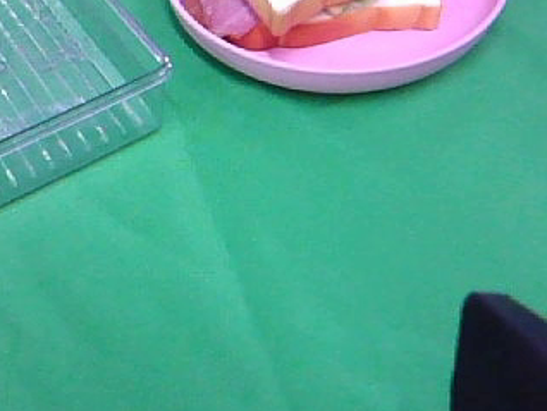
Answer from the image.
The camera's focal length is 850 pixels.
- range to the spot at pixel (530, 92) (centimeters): 50
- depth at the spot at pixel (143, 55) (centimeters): 45
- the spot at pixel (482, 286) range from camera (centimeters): 42
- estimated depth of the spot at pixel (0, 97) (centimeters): 47
